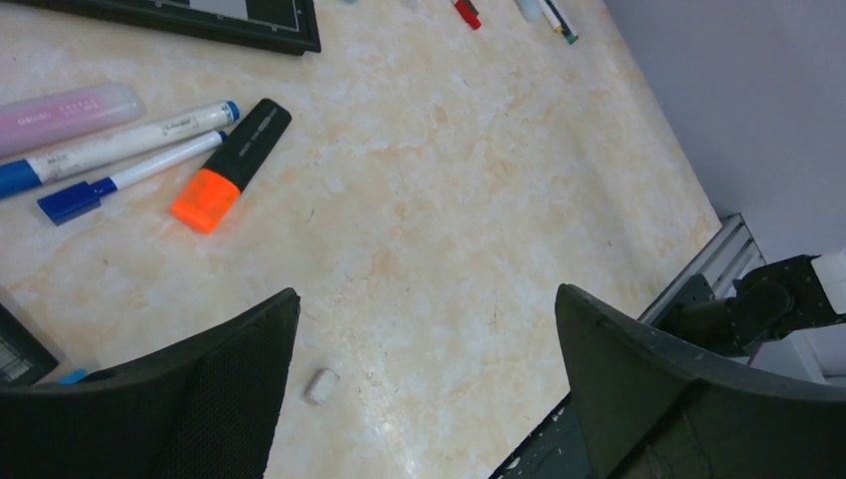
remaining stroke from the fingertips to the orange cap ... 102 mm
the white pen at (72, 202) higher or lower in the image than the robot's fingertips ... higher
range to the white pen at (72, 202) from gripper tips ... 204 mm
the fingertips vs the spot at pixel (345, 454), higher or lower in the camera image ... higher
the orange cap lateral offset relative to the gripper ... left by 131 mm
